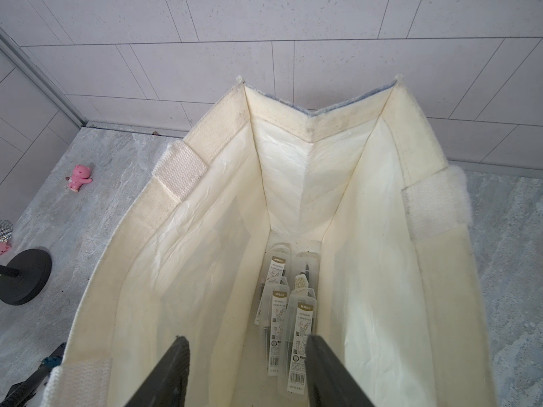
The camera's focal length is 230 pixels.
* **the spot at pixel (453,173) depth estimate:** 15.8 centimetres
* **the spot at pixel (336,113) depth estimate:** 19.0 centimetres
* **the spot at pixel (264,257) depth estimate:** 41.6 centimetres
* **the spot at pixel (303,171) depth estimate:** 23.9 centimetres
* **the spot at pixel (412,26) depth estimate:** 33.8 centimetres
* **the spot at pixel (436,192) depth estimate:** 16.0 centimetres
